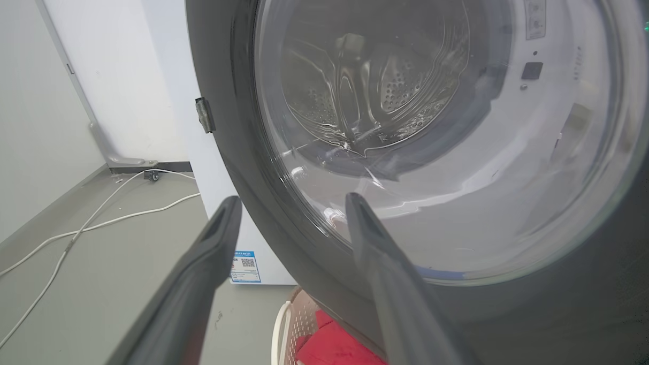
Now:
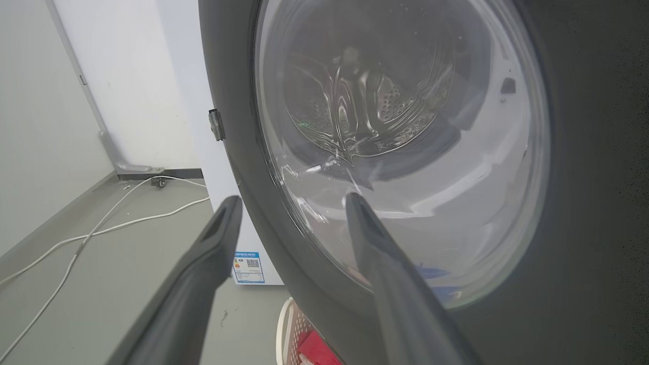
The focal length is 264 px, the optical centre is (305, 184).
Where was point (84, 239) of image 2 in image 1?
[74, 235]
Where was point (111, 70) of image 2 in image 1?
[99, 58]
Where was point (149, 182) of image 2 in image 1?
[142, 175]
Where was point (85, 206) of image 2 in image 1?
[75, 201]
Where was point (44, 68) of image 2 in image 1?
[28, 56]
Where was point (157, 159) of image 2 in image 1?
[150, 151]
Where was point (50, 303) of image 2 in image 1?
[38, 302]
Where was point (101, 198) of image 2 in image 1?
[92, 192]
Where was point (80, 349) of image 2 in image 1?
[68, 351]
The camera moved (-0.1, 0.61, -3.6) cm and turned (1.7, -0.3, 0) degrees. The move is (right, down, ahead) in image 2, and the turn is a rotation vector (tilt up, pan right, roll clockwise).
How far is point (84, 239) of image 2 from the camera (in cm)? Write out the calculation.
Match in image 1: (74, 235)
Lens distortion: too large to triangulate
Estimated depth ≈ 88.0 cm
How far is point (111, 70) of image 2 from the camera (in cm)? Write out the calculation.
Match in image 1: (99, 58)
Lens distortion: small
Corrected for the turn = (99, 58) rotated by (-1.7, 0.3, 0) degrees = (104, 68)
Shift in x = 104 - 111 = -7 px, too small to triangulate
Estimated depth ≈ 95.5 cm
